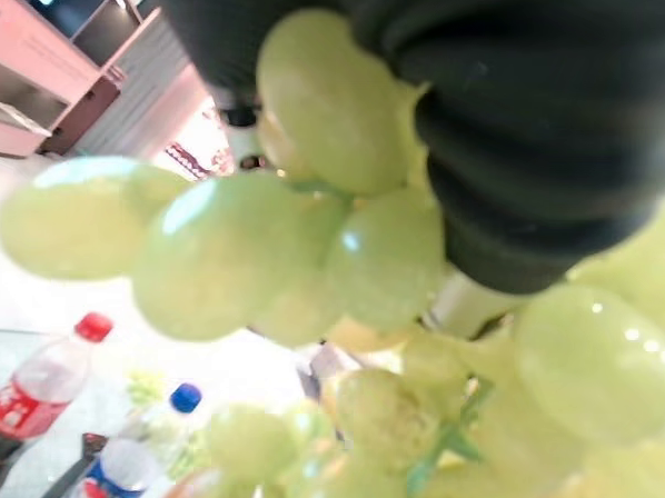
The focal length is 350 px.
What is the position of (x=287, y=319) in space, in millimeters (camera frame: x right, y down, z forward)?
(-10, 15, 73)

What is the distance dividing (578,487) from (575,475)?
0.021 metres

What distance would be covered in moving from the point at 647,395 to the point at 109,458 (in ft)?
1.348

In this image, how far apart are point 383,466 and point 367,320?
0.132 feet

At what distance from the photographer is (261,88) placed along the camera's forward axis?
0.066 meters

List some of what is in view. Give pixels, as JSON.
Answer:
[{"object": "grapes", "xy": [290, 243]}]

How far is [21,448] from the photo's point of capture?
333 millimetres

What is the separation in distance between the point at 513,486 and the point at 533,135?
0.239 feet

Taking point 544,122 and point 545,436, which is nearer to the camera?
point 544,122

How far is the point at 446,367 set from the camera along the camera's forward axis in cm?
8.5

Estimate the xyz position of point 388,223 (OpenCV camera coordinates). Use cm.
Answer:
(1.0, -0.4, 6.5)

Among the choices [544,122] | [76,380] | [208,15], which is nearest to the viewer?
[544,122]

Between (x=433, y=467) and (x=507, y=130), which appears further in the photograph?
(x=433, y=467)

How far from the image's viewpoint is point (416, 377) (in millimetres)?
89

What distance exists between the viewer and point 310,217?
0.069 m

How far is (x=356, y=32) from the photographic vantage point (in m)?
0.058

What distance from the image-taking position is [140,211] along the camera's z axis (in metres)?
0.070

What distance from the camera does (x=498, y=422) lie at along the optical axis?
7.4 centimetres
